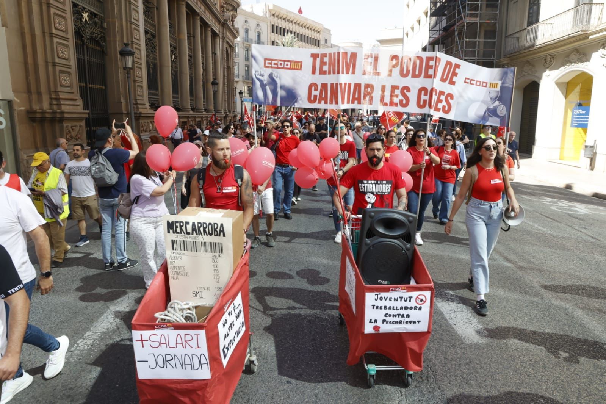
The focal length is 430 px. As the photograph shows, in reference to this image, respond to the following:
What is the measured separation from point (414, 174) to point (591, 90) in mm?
17785

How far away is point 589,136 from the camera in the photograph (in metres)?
18.5

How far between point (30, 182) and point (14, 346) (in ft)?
16.4

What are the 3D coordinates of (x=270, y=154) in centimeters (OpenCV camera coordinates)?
(-39, -56, 517)

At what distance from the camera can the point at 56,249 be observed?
6.64 metres

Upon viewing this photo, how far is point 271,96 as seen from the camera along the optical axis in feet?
21.8

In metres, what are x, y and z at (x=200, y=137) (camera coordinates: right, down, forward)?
(-3.82, -2.42, 16.17)

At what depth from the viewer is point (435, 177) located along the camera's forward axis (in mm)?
9109

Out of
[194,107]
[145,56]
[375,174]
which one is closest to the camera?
[375,174]

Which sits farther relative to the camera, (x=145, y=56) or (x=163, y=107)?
(x=145, y=56)

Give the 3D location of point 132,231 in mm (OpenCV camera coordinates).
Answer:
(-2025, 354, 5172)

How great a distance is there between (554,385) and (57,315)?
496 cm

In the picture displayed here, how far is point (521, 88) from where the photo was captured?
25.5 meters

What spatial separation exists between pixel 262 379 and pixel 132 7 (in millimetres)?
16839

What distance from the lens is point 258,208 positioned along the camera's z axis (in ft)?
24.7

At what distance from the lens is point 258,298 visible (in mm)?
5219

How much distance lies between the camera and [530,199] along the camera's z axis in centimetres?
1214

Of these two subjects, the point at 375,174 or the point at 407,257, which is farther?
the point at 375,174

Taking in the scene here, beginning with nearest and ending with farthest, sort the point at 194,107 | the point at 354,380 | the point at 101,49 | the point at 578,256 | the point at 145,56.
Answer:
the point at 354,380 → the point at 578,256 → the point at 101,49 → the point at 145,56 → the point at 194,107

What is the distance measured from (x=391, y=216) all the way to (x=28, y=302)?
2.67 metres

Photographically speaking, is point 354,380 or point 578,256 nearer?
point 354,380

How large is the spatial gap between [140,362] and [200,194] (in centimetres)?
211

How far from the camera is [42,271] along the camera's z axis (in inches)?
132
